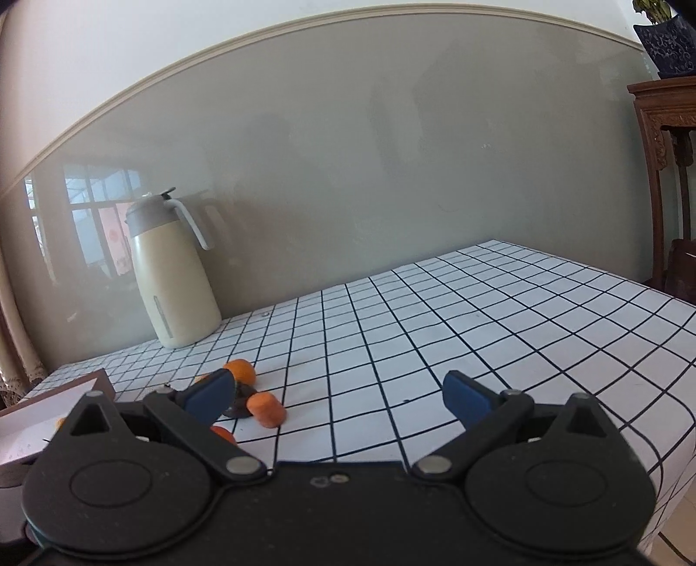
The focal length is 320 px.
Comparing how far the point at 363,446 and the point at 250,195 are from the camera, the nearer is the point at 363,446.
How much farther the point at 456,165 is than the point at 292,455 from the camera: 14.7 inches.
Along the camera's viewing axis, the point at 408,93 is 21.8 inches out.
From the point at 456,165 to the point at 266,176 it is 15.0 inches.
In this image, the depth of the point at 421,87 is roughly 21.7 inches.
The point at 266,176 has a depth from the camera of 22.9 inches.
